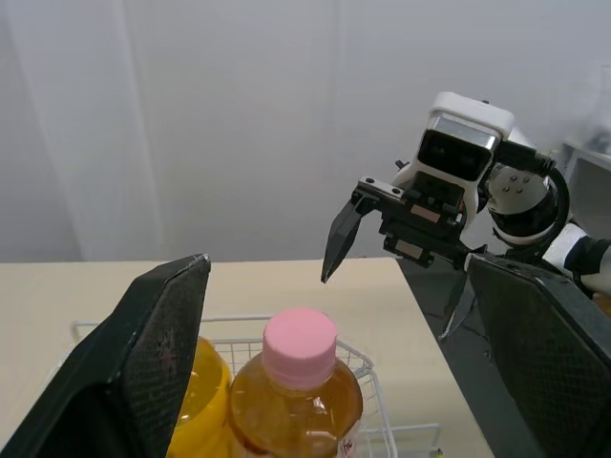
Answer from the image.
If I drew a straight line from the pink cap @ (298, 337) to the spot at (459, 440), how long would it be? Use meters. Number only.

0.320

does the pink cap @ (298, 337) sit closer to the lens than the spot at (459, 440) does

yes

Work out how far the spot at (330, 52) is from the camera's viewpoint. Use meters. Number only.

0.921

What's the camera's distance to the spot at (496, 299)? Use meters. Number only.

0.087

